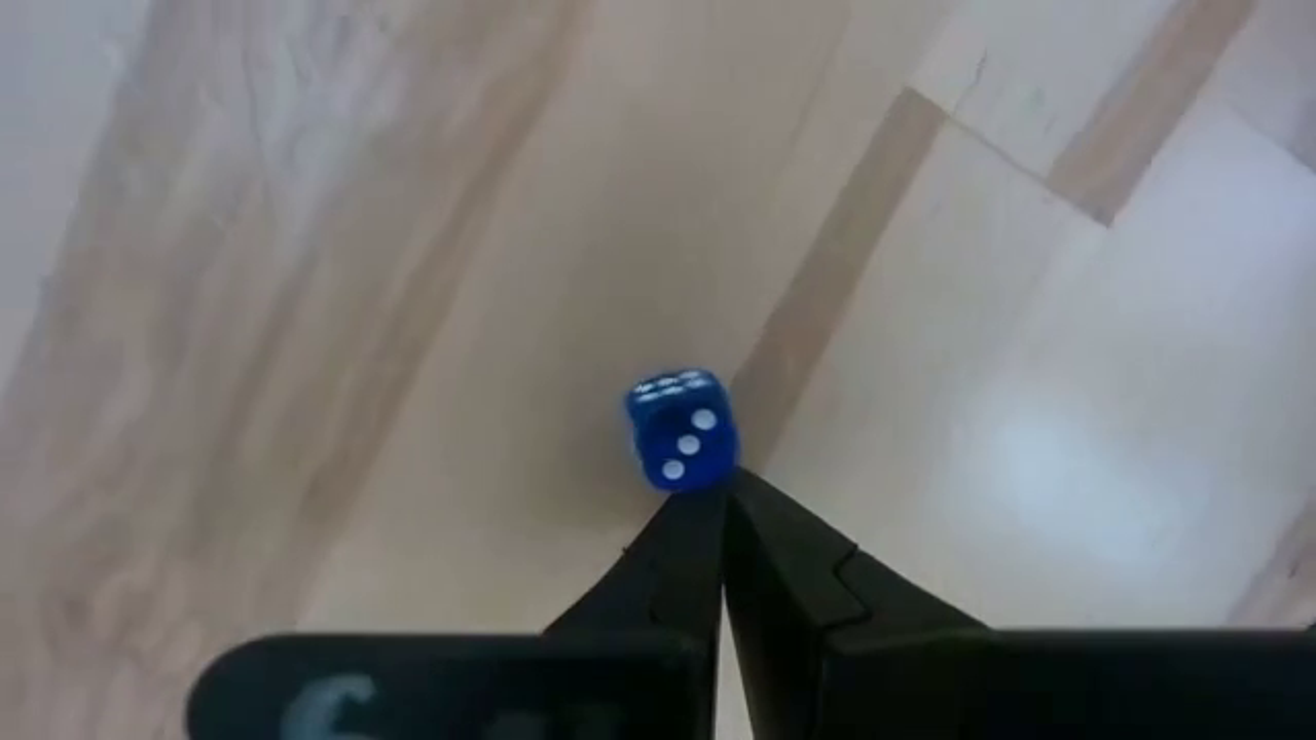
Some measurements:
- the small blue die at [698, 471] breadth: 1.4 centimetres.
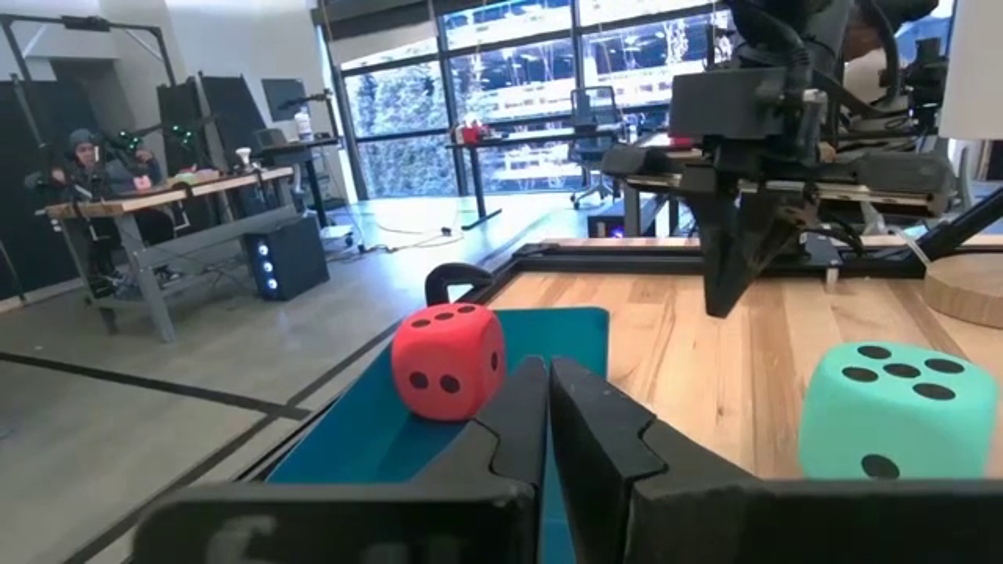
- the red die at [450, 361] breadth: 9.9 centimetres.
